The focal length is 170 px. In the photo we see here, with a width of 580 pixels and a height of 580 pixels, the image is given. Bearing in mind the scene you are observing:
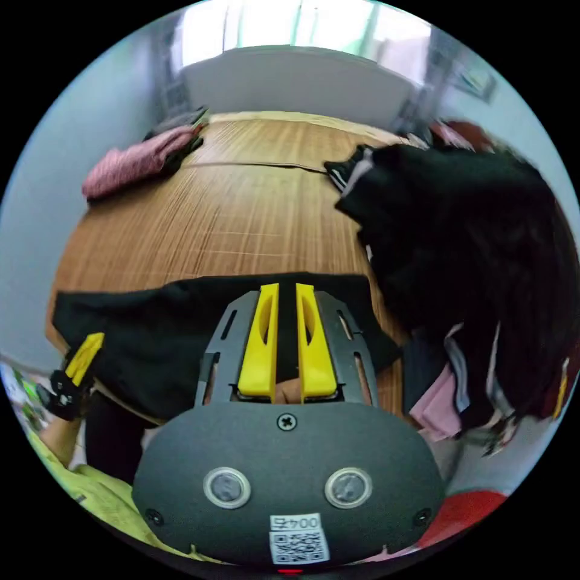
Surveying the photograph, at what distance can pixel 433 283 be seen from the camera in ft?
0.84

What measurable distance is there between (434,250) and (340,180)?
360 millimetres

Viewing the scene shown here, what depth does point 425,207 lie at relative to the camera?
23.2 centimetres

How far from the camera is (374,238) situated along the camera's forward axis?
0.37 m

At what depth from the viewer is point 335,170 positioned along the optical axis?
45.5 cm

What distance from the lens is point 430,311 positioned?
0.931 ft

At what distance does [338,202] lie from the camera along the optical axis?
0.40m

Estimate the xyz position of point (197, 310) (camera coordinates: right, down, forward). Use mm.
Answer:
(-175, 30, 289)

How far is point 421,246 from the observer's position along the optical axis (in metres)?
0.26

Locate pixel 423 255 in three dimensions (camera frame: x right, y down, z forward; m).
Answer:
(0.259, -0.077, 0.261)

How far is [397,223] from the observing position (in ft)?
1.06

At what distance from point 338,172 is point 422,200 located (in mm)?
324

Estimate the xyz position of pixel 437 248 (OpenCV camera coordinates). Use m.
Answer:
(0.266, -0.084, 0.230)

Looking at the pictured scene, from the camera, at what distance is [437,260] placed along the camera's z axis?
0.24 meters
